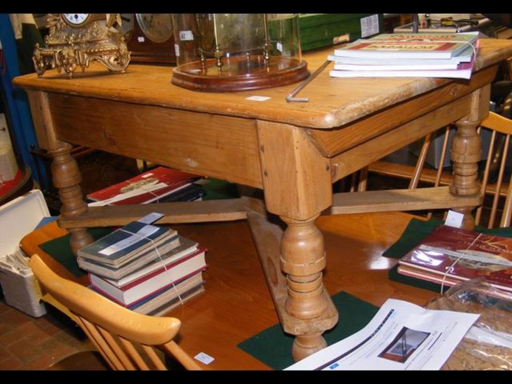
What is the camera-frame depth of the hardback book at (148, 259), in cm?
118.3
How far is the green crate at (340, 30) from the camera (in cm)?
143.1
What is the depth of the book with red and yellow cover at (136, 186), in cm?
176.0
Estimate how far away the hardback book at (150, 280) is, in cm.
120.6
